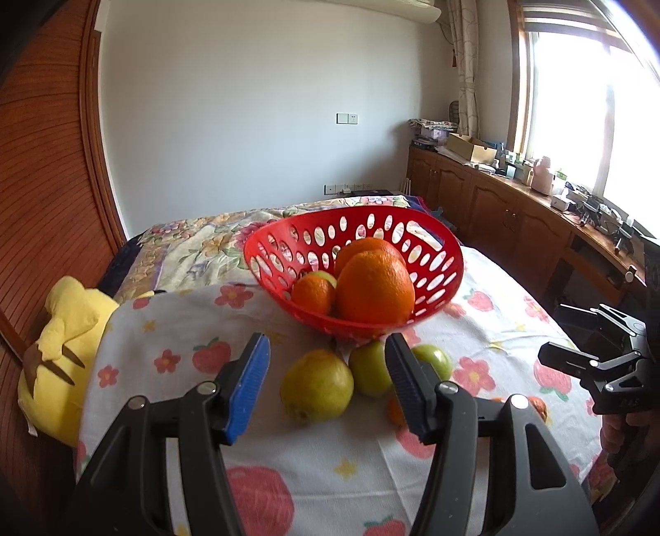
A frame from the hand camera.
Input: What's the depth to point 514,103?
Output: About 1.112 metres.
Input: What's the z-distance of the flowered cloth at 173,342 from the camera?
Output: About 0.266 metres.
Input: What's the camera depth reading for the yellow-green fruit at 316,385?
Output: About 0.182 metres.
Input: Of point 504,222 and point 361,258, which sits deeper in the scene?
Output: Point 504,222.
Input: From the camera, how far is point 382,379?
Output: About 0.204 metres.
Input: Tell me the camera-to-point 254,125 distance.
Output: About 1.567 metres.
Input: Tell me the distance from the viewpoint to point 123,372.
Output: About 0.217 metres.
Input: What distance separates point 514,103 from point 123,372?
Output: About 2.245 metres.
